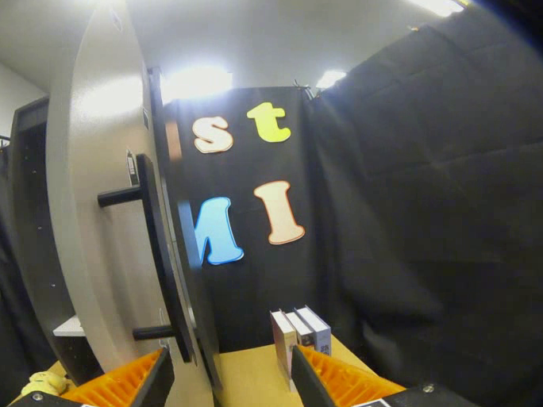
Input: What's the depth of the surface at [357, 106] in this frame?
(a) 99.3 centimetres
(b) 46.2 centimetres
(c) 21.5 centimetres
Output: (a) 99.3 centimetres
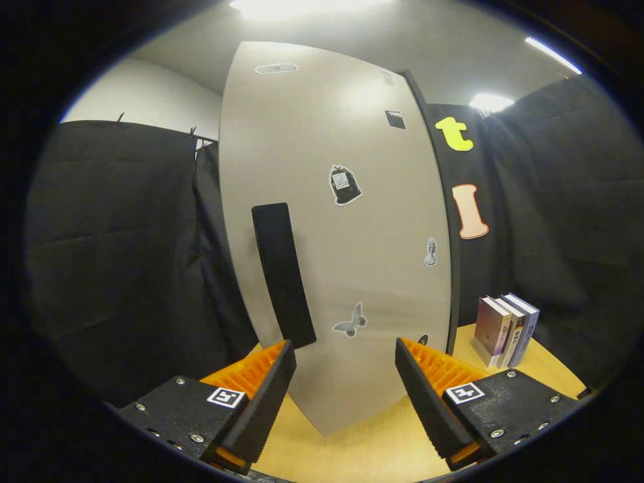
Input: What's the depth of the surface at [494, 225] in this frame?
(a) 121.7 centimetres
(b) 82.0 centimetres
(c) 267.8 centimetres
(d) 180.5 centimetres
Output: (b) 82.0 centimetres
